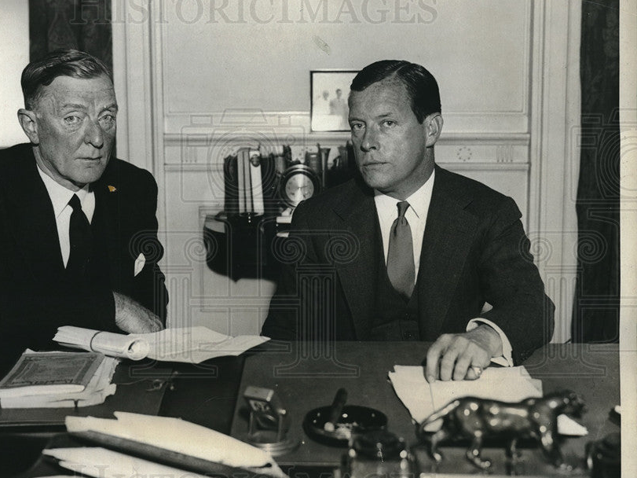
Estimate the camera's range to the rolled paper @ <103, 342>.

1.9m

Report the depth value at the folded document @ <160, 343>.

1.9m

Relative to the camera, is the surface at <421, 88> nearer than the ashtray @ <342, 424>?

no

I'd like the distance from the camera to the surface at <494, 421>.

1.6m

